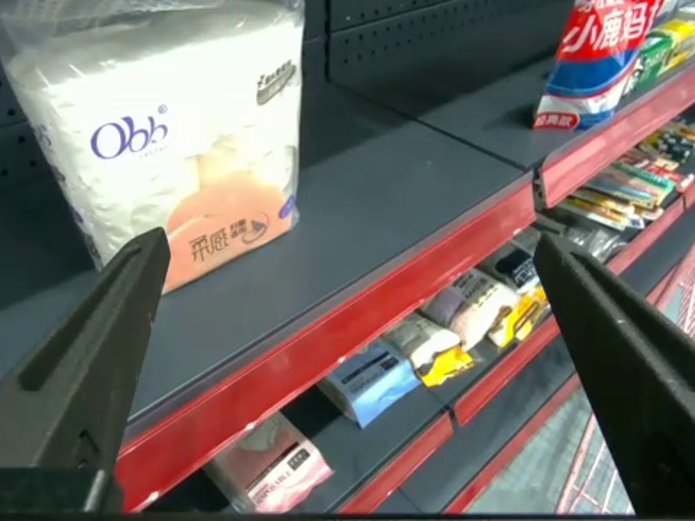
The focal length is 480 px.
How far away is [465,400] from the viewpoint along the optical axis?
2.529ft

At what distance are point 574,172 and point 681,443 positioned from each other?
1.555 feet

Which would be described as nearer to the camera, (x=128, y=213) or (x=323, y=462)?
(x=128, y=213)

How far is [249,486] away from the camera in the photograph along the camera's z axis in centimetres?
61.5

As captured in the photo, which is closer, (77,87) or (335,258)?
(77,87)

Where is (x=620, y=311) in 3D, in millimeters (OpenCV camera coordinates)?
(57, 11, 103)

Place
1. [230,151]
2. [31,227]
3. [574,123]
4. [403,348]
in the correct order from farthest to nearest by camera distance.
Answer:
[403,348] > [574,123] > [31,227] > [230,151]

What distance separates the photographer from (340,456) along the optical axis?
26.92 inches

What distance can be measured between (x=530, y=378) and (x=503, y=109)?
34.58 inches

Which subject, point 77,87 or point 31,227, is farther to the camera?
point 31,227

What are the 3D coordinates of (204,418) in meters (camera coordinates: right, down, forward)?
(-0.087, 0.097, 0.284)

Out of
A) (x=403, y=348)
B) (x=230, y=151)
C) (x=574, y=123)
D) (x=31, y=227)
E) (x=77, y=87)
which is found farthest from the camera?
(x=403, y=348)

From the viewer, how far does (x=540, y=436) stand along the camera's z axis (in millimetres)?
1256

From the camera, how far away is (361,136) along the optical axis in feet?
1.69

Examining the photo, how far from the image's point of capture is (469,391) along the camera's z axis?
2.551 ft

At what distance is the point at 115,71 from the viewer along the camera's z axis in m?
0.23

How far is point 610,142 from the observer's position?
1.774 feet

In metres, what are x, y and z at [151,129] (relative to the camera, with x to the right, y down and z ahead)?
(-0.108, -0.072, 0.256)

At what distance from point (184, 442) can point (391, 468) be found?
0.48m

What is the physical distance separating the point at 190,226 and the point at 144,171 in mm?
53

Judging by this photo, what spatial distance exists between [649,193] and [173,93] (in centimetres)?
118.8

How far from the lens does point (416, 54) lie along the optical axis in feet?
2.32

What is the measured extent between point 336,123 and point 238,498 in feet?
1.63
